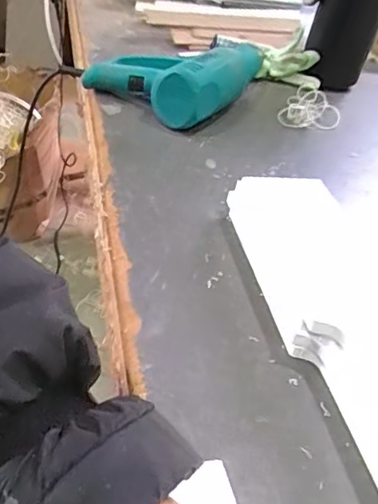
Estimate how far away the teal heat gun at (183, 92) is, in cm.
78.7
